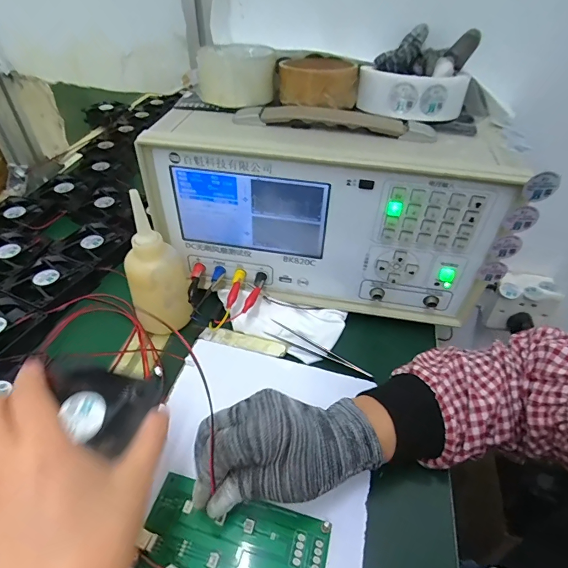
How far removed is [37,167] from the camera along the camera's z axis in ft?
2.13

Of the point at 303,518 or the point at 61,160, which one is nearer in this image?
the point at 303,518

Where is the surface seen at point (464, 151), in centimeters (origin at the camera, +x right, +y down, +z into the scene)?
(16.2, -12.0, 34.7)

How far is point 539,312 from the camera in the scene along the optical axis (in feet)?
1.90

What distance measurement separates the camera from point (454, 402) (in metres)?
0.33

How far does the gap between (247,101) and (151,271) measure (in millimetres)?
200

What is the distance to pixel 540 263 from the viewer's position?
1.952 feet

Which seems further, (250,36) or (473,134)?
(250,36)

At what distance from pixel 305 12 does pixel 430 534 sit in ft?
1.85

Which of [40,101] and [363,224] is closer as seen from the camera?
[363,224]

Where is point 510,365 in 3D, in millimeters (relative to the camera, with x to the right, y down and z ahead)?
(204, 74, 346)

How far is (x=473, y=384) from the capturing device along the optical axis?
0.33 m

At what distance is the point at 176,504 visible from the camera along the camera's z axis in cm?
29.6

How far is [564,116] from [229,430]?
16.28 inches

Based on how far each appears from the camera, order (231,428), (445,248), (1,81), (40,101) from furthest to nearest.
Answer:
1. (40,101)
2. (1,81)
3. (445,248)
4. (231,428)

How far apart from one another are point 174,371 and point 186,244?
0.14 m

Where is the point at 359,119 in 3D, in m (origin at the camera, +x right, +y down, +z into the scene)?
(0.072, -0.158, 0.370)

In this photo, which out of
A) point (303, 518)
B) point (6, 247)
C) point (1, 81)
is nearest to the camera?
point (303, 518)

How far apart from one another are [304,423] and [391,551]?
15.1 centimetres

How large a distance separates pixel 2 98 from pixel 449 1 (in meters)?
0.60

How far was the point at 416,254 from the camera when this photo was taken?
1.274 ft

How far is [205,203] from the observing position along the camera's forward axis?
39.8cm

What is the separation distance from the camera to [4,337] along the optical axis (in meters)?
0.41
